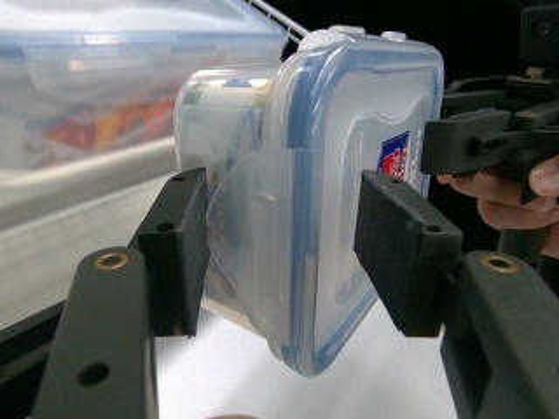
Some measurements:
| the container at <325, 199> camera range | 11 centimeters. |
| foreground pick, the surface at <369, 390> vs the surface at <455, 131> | The surface at <455, 131>. |
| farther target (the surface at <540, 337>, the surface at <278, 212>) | The surface at <278, 212>. |
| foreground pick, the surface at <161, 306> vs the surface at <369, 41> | The surface at <161, 306>. |
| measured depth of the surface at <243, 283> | 13 centimeters. |
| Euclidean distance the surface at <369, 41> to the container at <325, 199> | 5 centimeters. |
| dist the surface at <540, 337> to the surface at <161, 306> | 7 centimeters. |
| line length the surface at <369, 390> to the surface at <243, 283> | 35 centimeters. |
